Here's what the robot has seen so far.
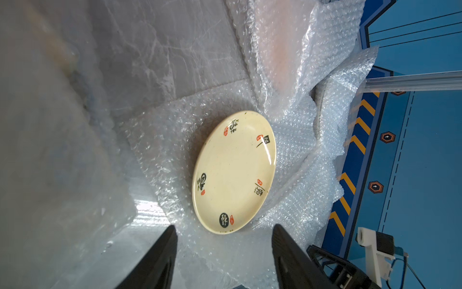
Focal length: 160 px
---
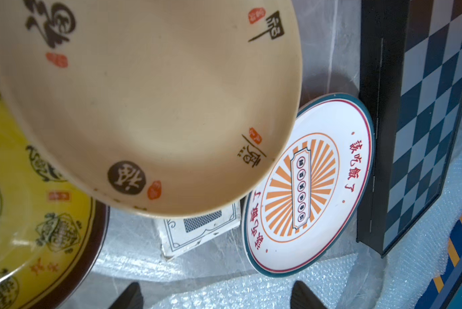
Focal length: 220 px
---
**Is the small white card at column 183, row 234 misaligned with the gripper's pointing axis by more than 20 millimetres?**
Yes

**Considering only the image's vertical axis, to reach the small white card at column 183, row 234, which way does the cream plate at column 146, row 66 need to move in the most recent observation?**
Down

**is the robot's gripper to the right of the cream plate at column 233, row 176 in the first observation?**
No

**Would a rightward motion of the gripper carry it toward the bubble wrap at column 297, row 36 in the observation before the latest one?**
Yes

